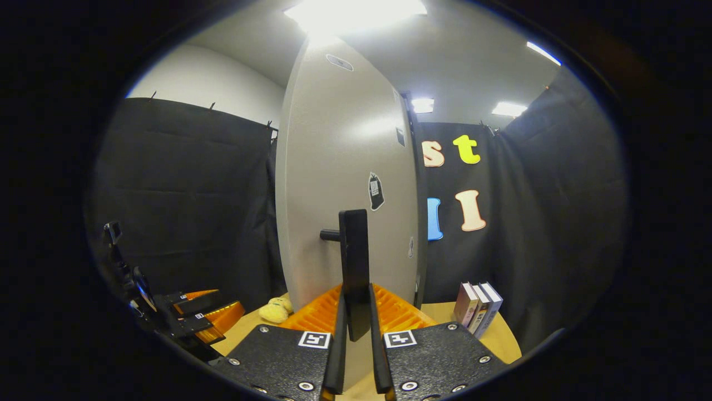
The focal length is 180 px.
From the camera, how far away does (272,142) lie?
4.606 feet

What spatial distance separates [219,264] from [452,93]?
3527mm

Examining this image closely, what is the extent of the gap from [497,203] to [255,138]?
75.66 inches

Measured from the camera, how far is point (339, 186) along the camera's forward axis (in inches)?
6.81

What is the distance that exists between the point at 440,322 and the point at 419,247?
54.3 cm

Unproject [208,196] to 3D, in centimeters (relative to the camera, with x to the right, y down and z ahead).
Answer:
(-91.8, -5.5, 82.9)

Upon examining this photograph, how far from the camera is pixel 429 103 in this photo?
2.373m

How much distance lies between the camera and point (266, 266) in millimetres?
1116

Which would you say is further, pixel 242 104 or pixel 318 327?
pixel 242 104

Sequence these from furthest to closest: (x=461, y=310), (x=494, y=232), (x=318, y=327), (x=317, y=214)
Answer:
(x=494, y=232) > (x=461, y=310) > (x=317, y=214) > (x=318, y=327)

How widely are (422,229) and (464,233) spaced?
0.786 metres

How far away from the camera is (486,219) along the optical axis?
36.46 inches

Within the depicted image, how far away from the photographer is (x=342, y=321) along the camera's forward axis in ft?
0.285

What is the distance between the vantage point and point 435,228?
3.394 feet

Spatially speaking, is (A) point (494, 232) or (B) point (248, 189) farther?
(B) point (248, 189)

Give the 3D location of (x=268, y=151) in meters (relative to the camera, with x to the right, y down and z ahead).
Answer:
(-0.757, -0.517, 1.359)

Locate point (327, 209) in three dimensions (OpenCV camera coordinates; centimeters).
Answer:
(-2.5, 0.6, 15.8)

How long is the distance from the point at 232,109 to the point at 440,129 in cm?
193.4

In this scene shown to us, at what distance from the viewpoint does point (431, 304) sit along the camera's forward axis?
28.84 inches

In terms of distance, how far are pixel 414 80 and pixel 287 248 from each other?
2.763 m

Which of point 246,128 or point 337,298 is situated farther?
point 246,128

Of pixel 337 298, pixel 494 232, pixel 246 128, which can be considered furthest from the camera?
pixel 246 128

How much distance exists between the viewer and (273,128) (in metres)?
1.421
